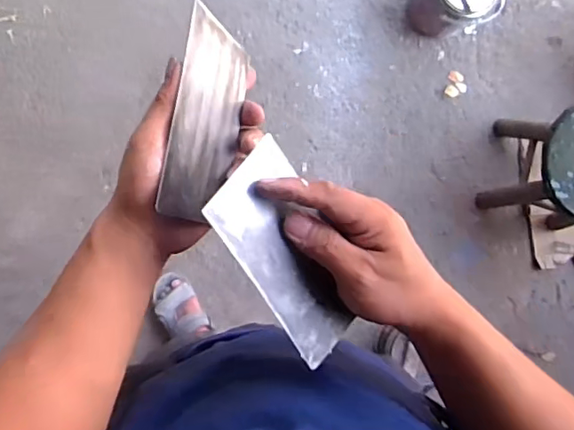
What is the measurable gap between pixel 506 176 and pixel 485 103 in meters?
0.20

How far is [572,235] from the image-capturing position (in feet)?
5.11

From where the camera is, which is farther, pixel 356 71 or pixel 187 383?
pixel 356 71

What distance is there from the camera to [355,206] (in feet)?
1.12

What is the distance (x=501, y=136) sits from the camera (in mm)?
1530

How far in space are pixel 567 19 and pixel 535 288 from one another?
743 mm

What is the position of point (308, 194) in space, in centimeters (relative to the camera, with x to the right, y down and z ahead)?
(1.2, -1.3, 33.6)

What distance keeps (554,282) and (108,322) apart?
148.9cm

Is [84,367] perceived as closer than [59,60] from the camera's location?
Yes

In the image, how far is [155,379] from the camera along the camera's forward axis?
1.403 feet

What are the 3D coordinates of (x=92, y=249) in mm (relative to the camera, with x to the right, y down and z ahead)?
(-129, 23, 351)

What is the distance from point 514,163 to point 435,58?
13.81 inches

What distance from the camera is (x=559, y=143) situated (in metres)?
1.28

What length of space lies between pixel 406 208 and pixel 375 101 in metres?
0.29

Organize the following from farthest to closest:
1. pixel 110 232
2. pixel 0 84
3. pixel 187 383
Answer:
pixel 0 84 → pixel 187 383 → pixel 110 232

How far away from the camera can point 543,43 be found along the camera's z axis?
5.144 feet

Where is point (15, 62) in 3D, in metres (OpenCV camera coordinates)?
(-0.656, -0.367, 1.246)

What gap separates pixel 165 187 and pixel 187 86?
0.214 ft

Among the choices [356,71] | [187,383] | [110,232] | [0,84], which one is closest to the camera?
[110,232]

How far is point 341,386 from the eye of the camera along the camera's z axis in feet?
1.24

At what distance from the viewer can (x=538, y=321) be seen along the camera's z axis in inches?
61.86

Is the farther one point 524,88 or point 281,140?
point 524,88

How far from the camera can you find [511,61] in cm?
154.7
